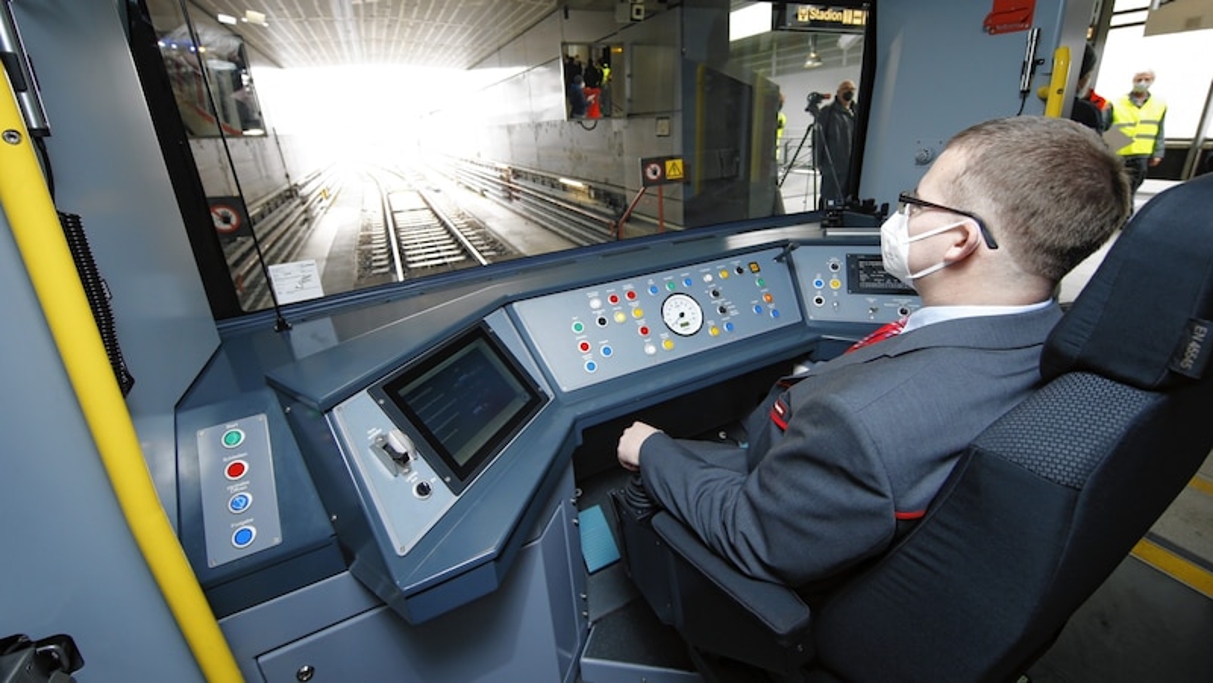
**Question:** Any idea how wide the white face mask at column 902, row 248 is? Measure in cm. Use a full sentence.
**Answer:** The white face mask at column 902, row 248 is roughly 11.0 centimeters across.

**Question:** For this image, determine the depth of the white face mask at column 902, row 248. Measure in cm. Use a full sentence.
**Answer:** The white face mask at column 902, row 248 appears at a camera distance of 90.7 centimeters.

